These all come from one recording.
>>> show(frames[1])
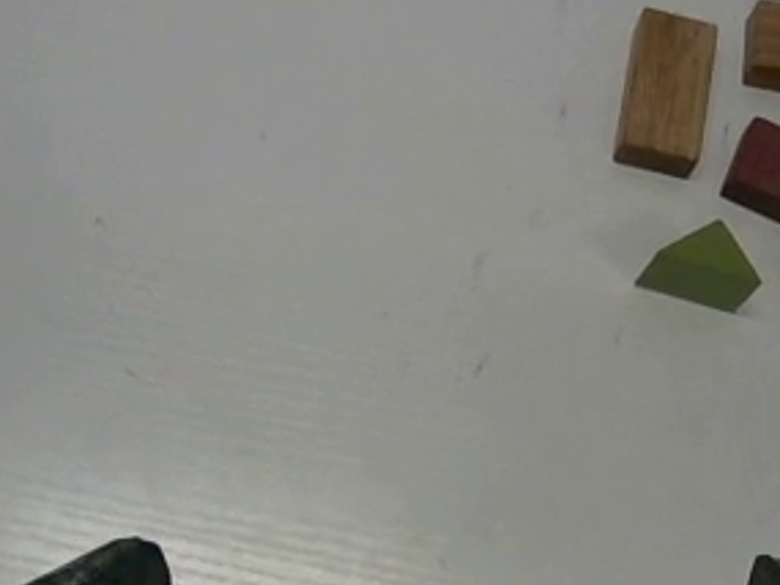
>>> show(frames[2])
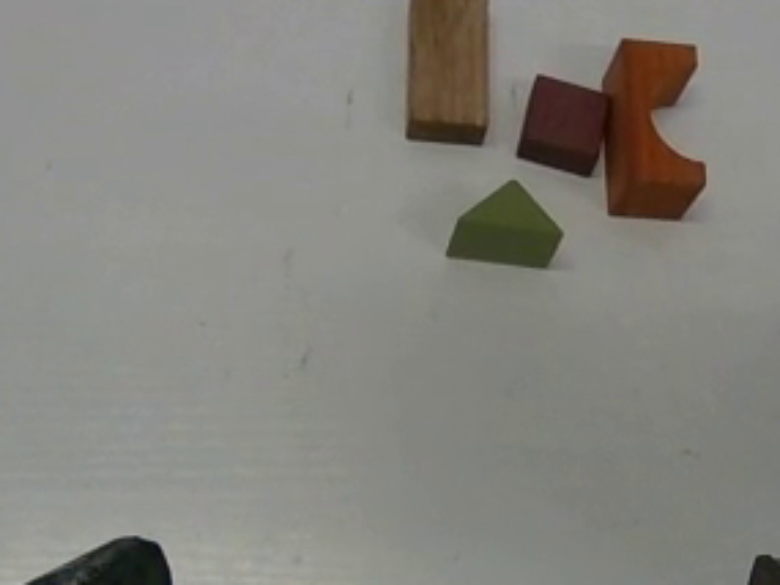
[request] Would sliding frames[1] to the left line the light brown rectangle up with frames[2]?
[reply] yes
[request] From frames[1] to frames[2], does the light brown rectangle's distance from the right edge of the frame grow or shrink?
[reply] grow
